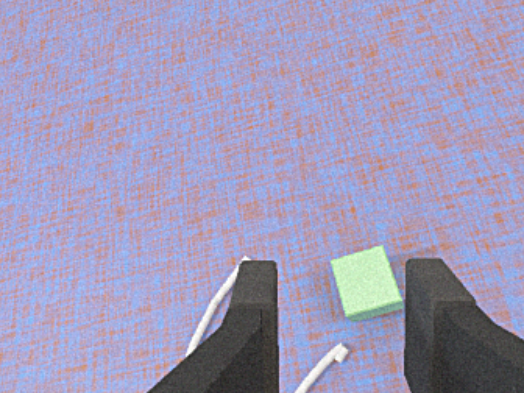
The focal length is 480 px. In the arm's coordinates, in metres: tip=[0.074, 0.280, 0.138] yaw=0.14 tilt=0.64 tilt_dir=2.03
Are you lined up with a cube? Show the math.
Cube: at (367, 284)
Where the gripper would land, going straight down: (391, 358)
Gap right in the image ≈ -0.007 m
Gap up in the image ≈ 0.034 m
Image right, in the arm's axes = (cos(yaw), sin(yaw)) = (cos(0.14), sin(0.14)) = (0.990, 0.140)
Image up, in the arm's axes = (-sin(yaw), cos(yaw)) = (-0.140, 0.990)
Move = gap right × image right + gap up × image up = -0.007 × (0.990, 0.140) + 0.034 × (-0.140, 0.990) = (-0.012, 0.033) m
Goal = tip + move = (0.074, 0.280) + (-0.012, 0.033) = (0.062, 0.313) m
Length of the move = √((-0.012)² + 0.033²) = 0.035 m
Lined up (within 0.02 m)? 0.035 ≥ 0.02, so no
